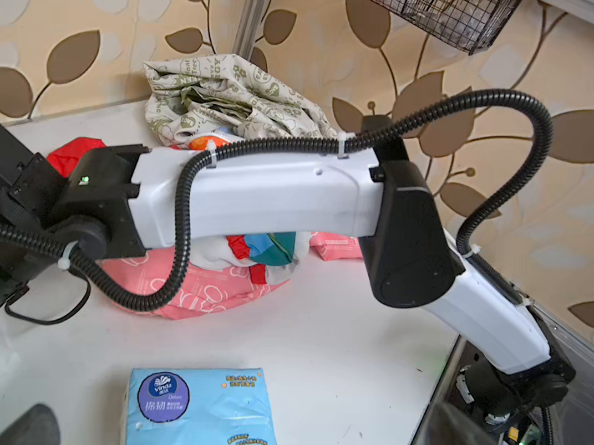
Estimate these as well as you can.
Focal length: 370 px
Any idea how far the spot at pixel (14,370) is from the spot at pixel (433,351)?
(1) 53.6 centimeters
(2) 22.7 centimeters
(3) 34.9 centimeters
(1)
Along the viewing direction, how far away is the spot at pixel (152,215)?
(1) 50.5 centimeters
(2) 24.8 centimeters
(2)
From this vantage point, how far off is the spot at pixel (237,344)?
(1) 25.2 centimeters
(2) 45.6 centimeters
(2)
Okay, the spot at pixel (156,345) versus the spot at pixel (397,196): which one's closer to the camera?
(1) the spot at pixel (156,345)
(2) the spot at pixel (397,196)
(2)
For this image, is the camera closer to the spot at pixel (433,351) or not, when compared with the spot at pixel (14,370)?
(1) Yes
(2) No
(2)
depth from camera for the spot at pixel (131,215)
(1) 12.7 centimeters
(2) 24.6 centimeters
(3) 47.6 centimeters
(2)
